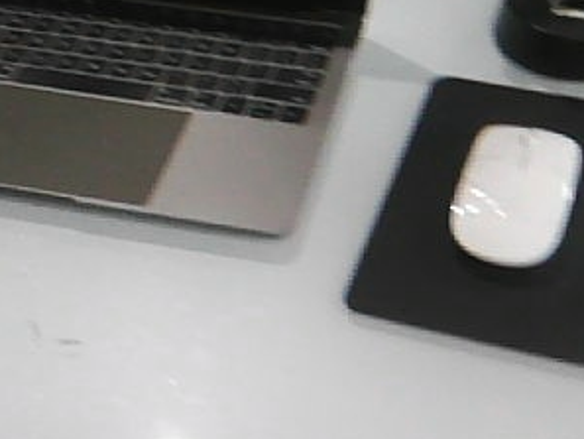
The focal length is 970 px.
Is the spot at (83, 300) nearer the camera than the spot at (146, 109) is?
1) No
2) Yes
2)
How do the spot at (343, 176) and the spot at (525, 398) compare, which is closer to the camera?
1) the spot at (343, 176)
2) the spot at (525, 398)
2)
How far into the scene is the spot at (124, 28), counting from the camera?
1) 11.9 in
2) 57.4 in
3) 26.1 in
3)
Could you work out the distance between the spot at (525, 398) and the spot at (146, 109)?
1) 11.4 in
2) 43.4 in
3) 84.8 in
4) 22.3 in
1)
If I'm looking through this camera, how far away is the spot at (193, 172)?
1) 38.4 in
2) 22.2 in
2)
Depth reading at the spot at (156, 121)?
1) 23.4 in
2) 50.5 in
1)
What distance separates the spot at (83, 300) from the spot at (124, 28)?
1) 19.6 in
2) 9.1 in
2)
